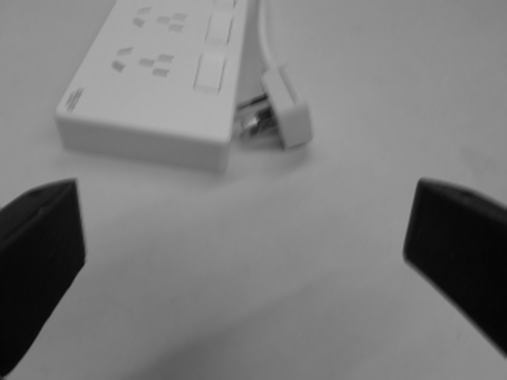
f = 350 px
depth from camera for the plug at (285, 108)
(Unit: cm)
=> 17.1 cm
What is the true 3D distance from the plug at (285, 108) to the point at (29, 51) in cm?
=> 17.2 cm
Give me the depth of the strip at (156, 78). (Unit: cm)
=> 17.9 cm
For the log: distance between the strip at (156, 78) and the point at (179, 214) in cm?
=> 7.5 cm
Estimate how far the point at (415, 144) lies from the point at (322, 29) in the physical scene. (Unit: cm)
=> 12.2 cm
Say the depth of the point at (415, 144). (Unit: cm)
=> 21.9 cm
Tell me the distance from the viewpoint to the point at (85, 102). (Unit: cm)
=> 16.3 cm
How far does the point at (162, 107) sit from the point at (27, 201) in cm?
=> 10.4 cm
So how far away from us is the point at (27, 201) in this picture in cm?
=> 7.5 cm
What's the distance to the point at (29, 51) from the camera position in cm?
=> 20.9 cm
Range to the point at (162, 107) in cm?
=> 16.9 cm
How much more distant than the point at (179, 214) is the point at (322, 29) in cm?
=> 11.2 cm
